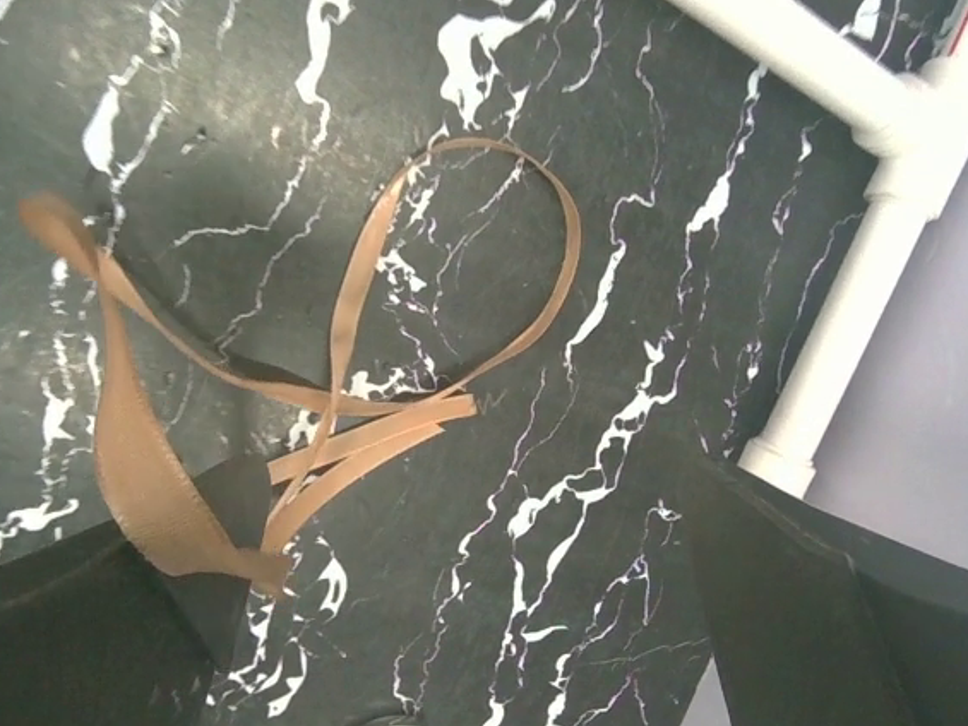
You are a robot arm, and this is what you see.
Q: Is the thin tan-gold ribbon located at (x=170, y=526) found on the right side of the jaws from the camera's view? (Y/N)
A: N
